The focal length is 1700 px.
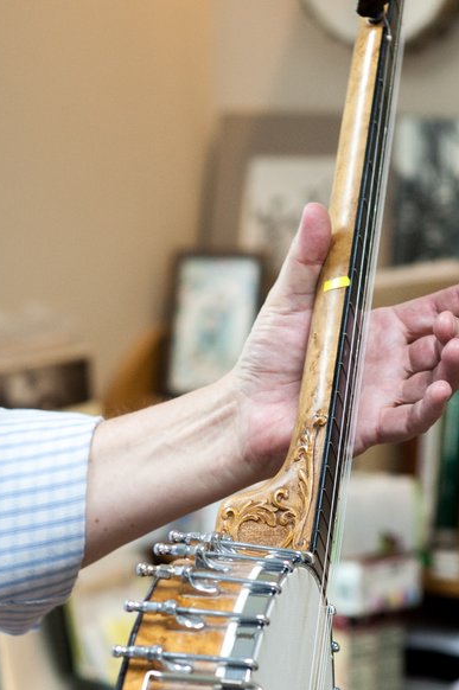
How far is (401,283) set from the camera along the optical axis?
2.53 m

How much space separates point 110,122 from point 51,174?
19 centimetres

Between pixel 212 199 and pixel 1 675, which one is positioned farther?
pixel 212 199

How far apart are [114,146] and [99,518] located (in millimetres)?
1658

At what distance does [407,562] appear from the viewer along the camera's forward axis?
8.05 ft

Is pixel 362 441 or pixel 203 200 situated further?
pixel 203 200

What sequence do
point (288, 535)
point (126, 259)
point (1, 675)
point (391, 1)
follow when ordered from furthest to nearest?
point (126, 259) > point (1, 675) > point (391, 1) > point (288, 535)

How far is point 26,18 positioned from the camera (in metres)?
2.65

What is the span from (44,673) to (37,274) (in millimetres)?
639

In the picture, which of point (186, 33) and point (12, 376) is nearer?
point (12, 376)

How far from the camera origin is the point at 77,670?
8.05 feet

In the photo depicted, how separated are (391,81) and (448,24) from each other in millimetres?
1674

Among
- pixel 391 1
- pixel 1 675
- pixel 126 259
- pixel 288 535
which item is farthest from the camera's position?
pixel 126 259

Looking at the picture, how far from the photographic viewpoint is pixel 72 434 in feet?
4.27

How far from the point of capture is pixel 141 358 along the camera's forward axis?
292cm

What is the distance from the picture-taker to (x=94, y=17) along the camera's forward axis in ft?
9.19

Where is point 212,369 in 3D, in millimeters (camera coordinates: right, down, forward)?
(-28, 41, 2880)

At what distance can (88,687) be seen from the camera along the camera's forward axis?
8.04 feet

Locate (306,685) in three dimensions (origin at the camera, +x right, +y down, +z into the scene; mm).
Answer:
(45, 200, 993)

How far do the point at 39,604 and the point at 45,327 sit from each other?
144 cm

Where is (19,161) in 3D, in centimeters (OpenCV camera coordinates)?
(-32, -28, 264)

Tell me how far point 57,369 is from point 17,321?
96 mm

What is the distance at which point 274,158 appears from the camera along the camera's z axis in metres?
3.01
